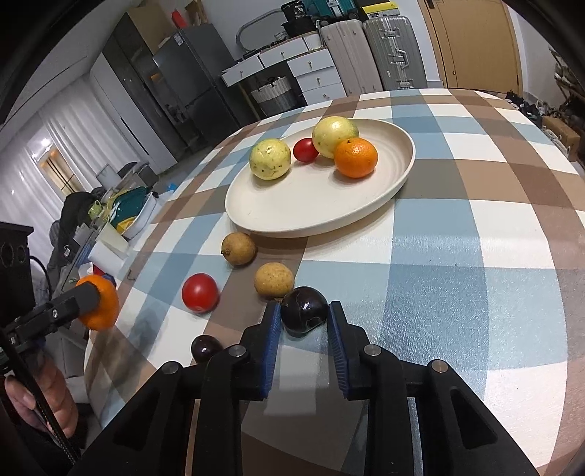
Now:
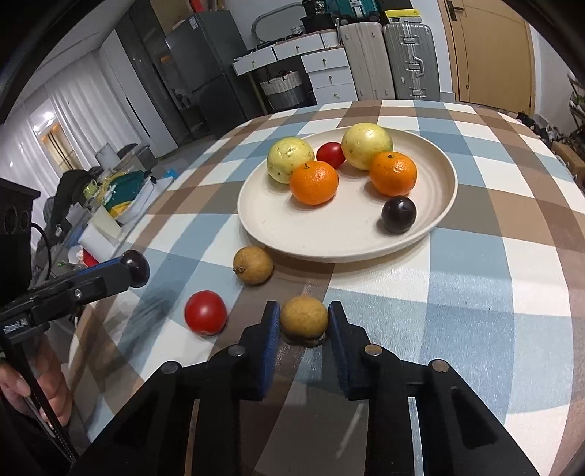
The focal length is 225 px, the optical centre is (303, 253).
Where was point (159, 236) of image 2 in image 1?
[162, 240]
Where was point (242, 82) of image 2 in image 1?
[233, 93]
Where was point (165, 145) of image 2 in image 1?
[164, 162]
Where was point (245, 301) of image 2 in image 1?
[234, 281]
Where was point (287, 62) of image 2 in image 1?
[274, 68]
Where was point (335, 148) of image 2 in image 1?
[309, 143]
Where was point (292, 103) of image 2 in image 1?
[284, 108]
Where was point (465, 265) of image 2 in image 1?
[429, 227]
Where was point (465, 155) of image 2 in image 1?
[435, 133]
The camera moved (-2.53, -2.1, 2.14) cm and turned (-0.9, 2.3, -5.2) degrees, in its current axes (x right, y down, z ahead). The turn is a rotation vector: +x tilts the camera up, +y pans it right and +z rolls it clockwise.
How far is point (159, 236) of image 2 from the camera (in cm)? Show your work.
In image 1: (162, 240)
Lens distortion: too large to triangulate
Estimated depth ≈ 26.7 cm
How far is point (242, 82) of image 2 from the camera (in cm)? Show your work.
In image 1: (233, 93)
Lens distortion: too large to triangulate
Estimated depth ≈ 162.1 cm
